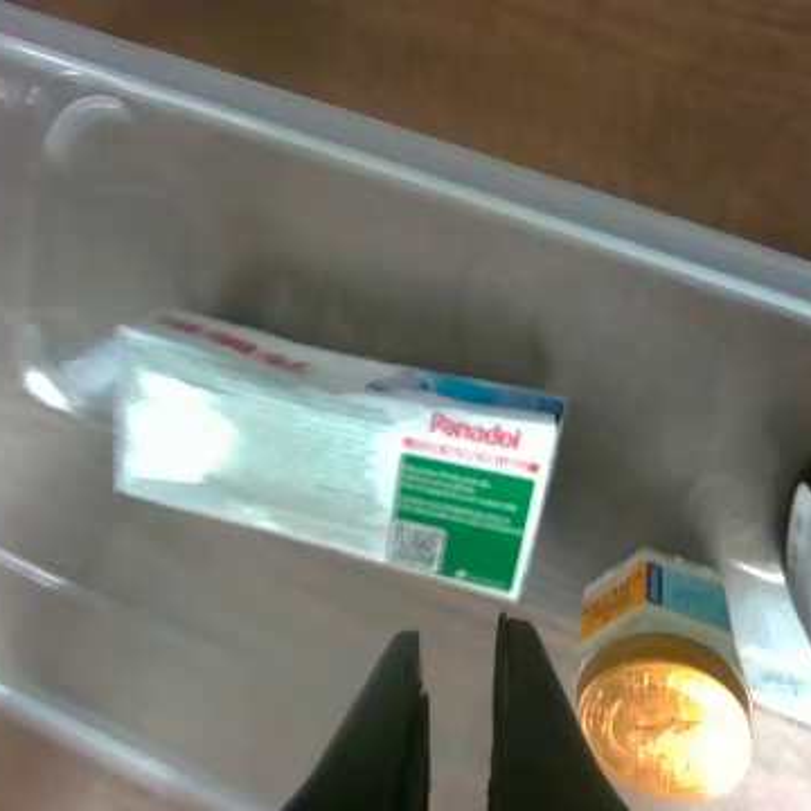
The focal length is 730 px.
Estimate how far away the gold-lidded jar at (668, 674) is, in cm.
16.9
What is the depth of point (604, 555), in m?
0.220
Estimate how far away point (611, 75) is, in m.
0.185
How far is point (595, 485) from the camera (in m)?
0.215
